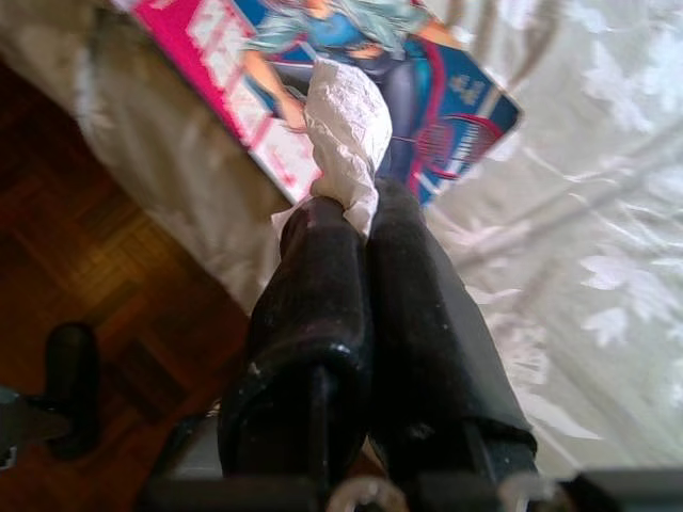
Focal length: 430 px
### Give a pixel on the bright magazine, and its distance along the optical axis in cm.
(x=448, y=107), 26.1 cm

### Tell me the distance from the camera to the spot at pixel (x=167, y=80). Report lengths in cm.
Approximately 25.8 cm.

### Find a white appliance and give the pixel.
I can't find the white appliance in this picture.

